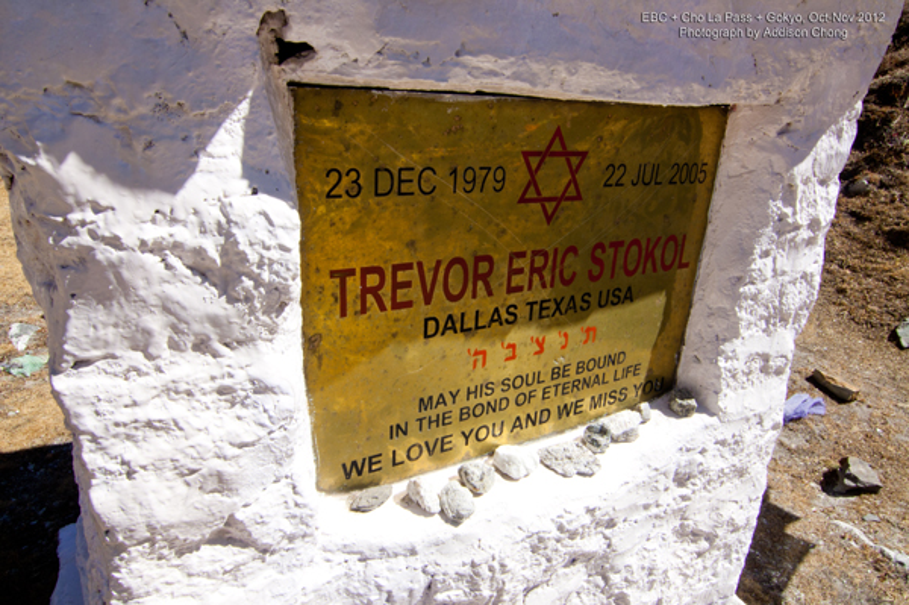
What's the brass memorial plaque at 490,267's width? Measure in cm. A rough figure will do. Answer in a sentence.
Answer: The width of the brass memorial plaque at 490,267 is 42 centimetres.
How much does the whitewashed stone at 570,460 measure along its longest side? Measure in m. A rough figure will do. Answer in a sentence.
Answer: The object referred to as the whitewashed stone at 570,460 is roughly 0.06 metres long.
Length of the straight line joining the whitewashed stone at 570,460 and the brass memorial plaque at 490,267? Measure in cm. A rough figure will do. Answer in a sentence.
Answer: Going straight from the whitewashed stone at 570,460 to the brass memorial plaque at 490,267 covers 22 centimetres.
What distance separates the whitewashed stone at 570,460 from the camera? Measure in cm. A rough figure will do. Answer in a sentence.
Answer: The z-distance from the camera to the whitewashed stone at 570,460 is 65 centimetres.
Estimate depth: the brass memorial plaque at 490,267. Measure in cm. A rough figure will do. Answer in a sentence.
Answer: The estimated depth of the brass memorial plaque at 490,267 from the camera is 58 centimetres.
